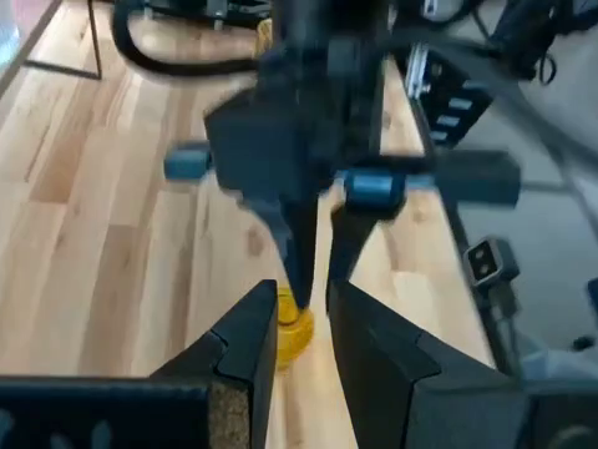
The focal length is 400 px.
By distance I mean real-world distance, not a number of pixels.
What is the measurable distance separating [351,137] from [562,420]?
5.46 inches

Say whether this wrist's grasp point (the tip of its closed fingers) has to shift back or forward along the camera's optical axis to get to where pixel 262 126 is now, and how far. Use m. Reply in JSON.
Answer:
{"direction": "forward", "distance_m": 0.036}

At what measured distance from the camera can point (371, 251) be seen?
0.474 meters

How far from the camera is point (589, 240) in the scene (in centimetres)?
190.9

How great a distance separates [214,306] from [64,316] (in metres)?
0.133

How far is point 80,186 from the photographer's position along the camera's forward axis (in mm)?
415

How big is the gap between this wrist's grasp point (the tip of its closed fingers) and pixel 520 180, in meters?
0.110

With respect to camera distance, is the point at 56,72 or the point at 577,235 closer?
the point at 56,72

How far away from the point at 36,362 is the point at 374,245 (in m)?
0.357

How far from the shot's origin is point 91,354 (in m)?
0.330

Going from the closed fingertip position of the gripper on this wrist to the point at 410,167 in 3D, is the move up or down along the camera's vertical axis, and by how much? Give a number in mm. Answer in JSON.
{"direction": "up", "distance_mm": 47}

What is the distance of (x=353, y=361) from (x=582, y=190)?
2.460 meters

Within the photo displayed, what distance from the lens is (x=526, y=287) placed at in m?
1.656

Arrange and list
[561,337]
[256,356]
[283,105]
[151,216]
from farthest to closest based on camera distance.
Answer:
[561,337] → [151,216] → [283,105] → [256,356]

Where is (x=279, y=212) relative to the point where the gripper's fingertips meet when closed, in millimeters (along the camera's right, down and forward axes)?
(-13, -26, 106)

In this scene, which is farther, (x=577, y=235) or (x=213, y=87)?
(x=577, y=235)

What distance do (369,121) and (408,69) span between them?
550 mm

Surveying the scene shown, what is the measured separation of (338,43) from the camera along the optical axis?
0.589 ft

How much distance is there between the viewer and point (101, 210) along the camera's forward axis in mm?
407

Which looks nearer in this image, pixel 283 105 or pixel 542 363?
pixel 283 105

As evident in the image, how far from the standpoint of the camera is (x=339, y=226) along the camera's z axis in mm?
210

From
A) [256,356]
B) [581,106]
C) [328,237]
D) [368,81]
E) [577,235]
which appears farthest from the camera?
[581,106]

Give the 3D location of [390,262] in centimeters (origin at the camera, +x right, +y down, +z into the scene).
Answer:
(10.4, 4.4, 47.3)

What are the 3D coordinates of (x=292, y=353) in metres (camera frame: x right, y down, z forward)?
(-0.006, 0.101, 0.315)

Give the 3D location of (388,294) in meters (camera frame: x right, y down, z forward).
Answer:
(0.096, 0.077, 0.447)

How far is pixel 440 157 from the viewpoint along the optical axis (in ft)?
0.602

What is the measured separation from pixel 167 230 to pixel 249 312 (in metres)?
0.358
